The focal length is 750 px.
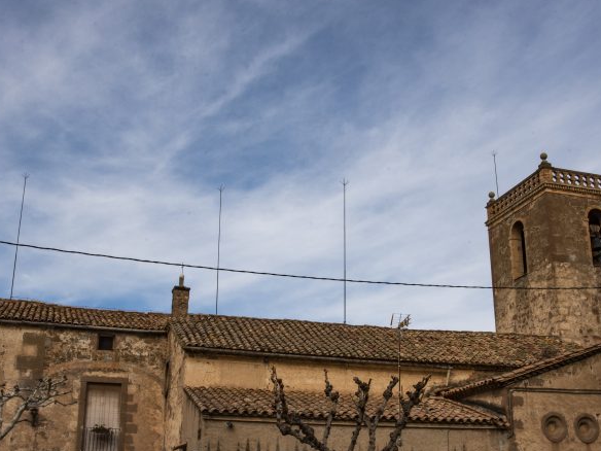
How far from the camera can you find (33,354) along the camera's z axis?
2322 centimetres

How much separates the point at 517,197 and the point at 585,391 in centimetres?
1150

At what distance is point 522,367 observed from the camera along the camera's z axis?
2179cm

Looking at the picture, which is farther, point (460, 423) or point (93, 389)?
point (93, 389)

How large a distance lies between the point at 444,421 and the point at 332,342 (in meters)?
5.26

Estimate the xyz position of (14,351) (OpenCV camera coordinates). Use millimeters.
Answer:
(-8916, 3942, 23091)

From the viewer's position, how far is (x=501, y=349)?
25782 millimetres

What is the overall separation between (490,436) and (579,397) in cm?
308

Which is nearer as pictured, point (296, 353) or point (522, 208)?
point (296, 353)

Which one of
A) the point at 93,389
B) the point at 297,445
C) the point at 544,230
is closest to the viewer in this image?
the point at 297,445

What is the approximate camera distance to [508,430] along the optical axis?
2034 cm

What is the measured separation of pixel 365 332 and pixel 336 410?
21.3ft

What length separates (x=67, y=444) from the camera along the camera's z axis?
2258cm

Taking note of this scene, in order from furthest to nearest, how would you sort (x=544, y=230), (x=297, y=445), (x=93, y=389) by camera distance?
1. (x=544, y=230)
2. (x=93, y=389)
3. (x=297, y=445)

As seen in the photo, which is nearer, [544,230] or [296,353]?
[296,353]

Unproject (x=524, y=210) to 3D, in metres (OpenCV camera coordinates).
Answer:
(9.02, -0.58, 30.54)

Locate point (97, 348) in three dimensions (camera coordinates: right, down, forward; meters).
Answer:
(-6.59, 4.00, 24.04)

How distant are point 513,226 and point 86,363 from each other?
17.9 meters

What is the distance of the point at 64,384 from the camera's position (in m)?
23.0

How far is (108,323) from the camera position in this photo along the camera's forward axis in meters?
24.3

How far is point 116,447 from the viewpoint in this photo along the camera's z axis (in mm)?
23117

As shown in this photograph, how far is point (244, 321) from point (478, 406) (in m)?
7.98

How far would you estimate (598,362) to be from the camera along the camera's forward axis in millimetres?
21920
